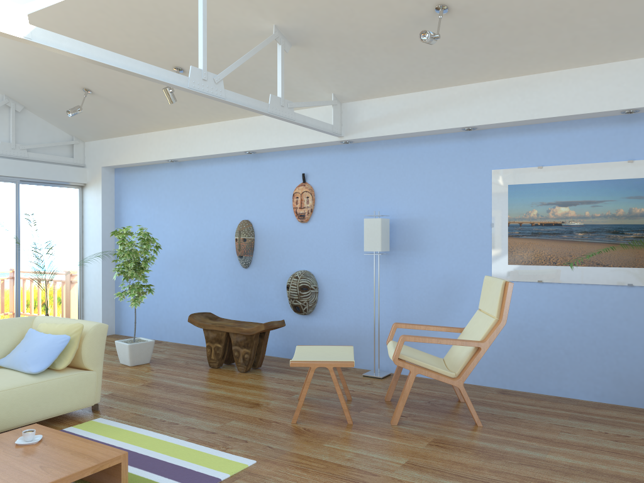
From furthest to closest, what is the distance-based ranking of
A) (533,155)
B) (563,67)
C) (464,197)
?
(464,197), (533,155), (563,67)

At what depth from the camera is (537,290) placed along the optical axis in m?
4.55

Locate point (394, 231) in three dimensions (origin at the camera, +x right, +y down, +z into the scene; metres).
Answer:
(0.68, -0.10, 5.23)

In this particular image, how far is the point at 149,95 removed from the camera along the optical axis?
5.88 m

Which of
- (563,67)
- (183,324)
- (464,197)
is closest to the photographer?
(563,67)

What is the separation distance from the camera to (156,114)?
626 cm

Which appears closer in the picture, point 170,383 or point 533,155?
point 533,155

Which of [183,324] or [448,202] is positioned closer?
[448,202]

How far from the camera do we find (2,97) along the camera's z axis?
6556mm

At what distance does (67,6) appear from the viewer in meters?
4.71

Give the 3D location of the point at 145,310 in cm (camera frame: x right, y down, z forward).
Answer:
(-224, 88, 708)

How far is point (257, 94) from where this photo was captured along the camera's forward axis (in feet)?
17.8

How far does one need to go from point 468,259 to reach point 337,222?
137 cm

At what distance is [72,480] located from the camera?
2506 millimetres

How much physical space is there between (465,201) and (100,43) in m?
3.61

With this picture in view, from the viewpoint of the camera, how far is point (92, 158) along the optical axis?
733 cm

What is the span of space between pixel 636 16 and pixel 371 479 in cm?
333

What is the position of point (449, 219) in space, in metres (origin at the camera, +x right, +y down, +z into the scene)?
(1.13, -0.19, 4.94)

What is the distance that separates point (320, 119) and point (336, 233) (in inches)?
44.3

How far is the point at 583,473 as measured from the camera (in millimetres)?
3000

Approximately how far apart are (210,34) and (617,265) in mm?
3743

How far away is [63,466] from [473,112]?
383cm
